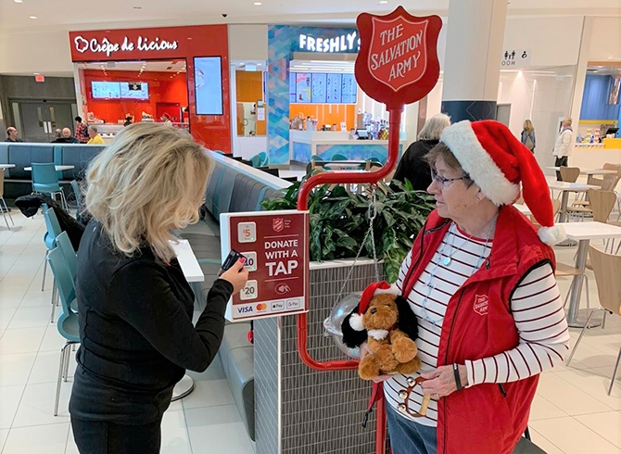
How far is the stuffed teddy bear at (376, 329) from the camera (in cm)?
140.4
